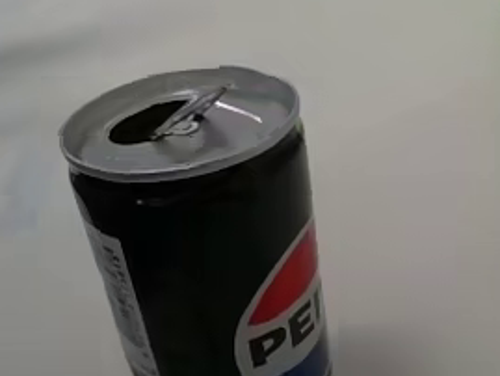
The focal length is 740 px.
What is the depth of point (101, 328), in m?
0.26
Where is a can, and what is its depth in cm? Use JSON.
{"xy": [209, 280], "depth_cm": 14.9}
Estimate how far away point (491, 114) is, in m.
0.37
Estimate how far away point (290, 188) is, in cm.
15.2
